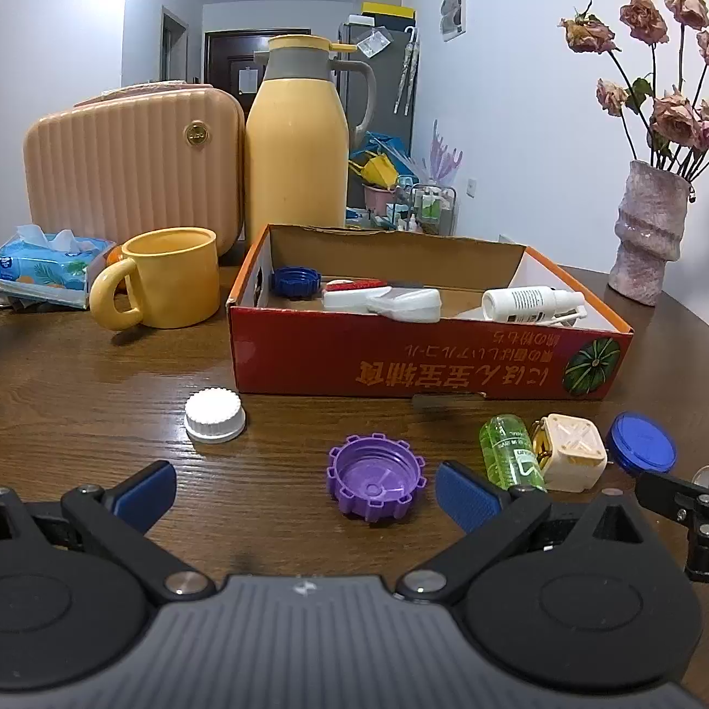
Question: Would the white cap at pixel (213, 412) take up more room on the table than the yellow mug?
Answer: No.

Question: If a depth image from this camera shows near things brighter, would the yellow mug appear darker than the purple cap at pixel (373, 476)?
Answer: Yes.

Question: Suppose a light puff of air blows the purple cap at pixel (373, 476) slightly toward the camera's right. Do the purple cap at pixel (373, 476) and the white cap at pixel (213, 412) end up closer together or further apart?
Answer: Further apart.

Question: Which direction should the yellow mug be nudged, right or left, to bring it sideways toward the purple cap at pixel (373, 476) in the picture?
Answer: Right.

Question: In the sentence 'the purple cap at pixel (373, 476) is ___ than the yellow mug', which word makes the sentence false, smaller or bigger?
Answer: Bigger.

